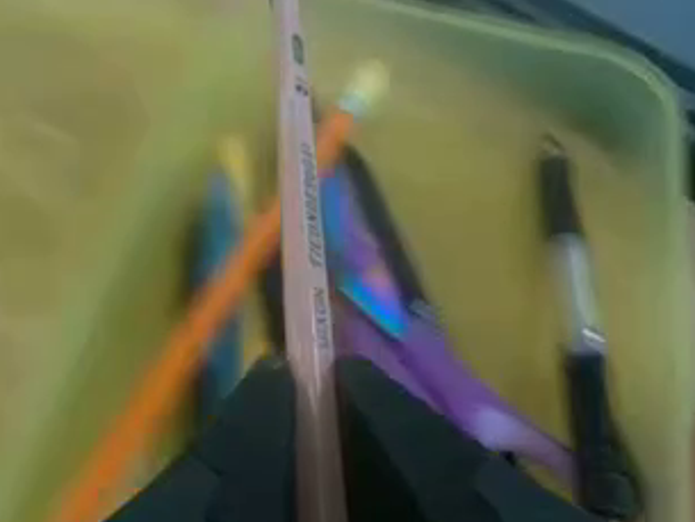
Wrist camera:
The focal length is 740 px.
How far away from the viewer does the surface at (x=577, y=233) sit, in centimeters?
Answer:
23.1cm
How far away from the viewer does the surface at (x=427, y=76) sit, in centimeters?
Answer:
27.4cm
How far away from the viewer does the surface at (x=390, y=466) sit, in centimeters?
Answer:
7.3cm
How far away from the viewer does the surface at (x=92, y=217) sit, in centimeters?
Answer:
22.2cm
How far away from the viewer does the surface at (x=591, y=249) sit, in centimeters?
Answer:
23.9cm
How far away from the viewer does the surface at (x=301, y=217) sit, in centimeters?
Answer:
11.7cm
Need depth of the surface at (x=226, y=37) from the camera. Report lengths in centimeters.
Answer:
26.8cm
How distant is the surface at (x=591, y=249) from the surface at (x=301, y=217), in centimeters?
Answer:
14.7cm
